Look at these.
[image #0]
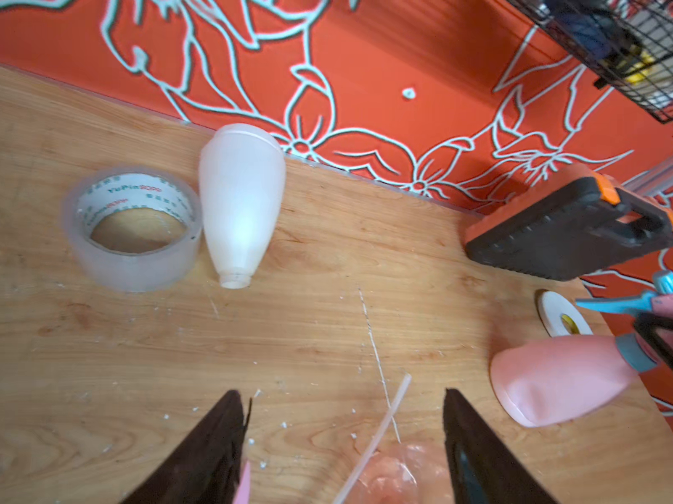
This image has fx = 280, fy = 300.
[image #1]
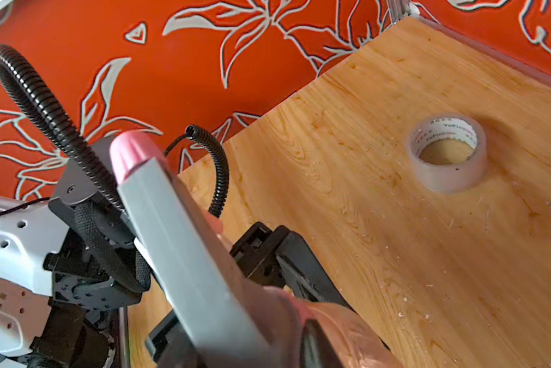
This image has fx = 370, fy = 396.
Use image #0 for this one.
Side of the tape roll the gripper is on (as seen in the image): right
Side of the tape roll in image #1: right.
